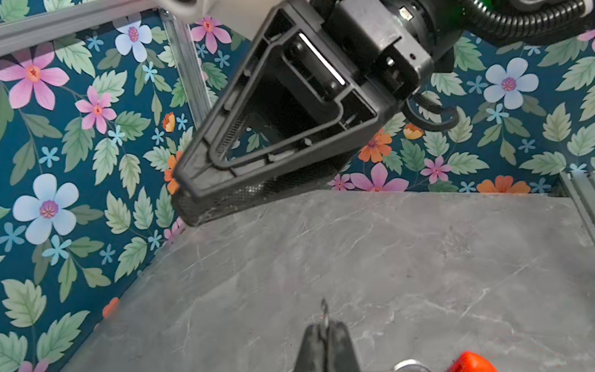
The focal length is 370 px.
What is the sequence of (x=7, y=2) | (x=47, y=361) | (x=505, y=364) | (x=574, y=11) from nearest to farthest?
(x=574, y=11), (x=505, y=364), (x=7, y=2), (x=47, y=361)

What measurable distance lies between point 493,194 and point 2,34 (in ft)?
2.495

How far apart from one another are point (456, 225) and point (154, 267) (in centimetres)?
52.8

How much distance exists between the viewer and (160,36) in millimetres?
714

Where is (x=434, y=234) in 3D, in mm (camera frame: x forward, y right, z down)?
(609, 231, 74)

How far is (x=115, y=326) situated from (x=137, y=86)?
370mm

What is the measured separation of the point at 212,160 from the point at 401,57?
8.5 centimetres

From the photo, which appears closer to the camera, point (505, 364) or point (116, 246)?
point (505, 364)

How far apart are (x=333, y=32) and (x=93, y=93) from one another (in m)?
0.564

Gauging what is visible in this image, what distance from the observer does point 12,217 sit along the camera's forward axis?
0.510m

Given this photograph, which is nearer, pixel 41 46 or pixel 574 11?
pixel 574 11

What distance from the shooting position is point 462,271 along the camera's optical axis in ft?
1.767

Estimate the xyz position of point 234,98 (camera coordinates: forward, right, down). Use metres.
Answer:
(0.143, -0.024, -0.032)

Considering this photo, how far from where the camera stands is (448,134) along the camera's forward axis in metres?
0.691

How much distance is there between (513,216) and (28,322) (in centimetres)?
73.2

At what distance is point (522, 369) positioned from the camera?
0.421 m

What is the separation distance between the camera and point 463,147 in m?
0.694

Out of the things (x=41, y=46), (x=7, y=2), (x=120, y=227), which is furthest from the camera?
(x=120, y=227)

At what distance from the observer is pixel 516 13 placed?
17.4 centimetres

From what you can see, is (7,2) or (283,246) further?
(283,246)

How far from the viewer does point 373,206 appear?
0.694m

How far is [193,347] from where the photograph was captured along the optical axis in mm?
543

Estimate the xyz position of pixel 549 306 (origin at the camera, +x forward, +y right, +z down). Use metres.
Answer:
(0.468, 0.328, 0.145)
